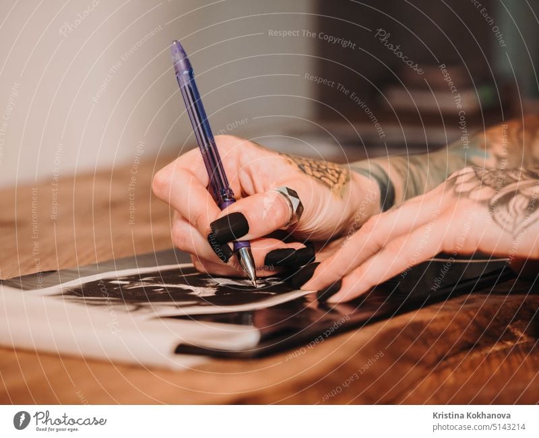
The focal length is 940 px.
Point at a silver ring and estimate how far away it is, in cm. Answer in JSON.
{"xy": [292, 204], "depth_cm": 52.4}
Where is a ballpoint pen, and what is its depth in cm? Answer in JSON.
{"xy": [209, 149], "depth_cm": 52.1}
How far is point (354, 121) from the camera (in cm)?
67.2
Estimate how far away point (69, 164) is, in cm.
62.7
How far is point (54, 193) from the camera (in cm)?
61.5
